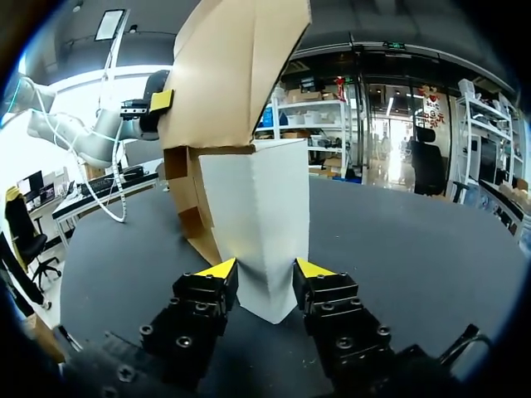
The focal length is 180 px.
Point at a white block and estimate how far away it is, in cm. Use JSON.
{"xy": [258, 208], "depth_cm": 7.8}
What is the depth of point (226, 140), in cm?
7.7
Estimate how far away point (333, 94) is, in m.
2.023
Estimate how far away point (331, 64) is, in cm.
282.2
